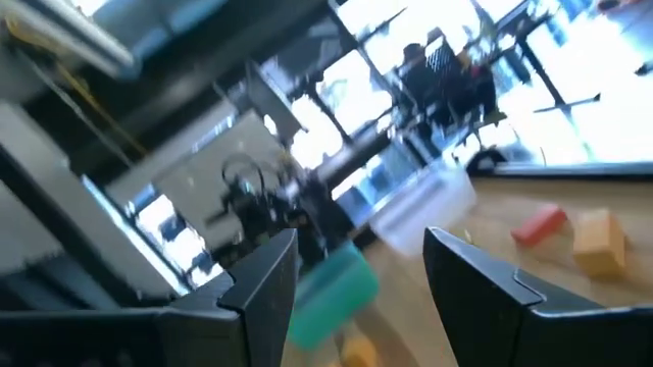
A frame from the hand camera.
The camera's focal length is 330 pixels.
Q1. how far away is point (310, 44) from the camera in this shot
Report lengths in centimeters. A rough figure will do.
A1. About 302cm

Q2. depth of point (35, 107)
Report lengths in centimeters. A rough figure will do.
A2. About 277cm

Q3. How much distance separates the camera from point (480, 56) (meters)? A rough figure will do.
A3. About 2.78m

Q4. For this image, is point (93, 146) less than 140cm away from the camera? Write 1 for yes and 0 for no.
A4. 0

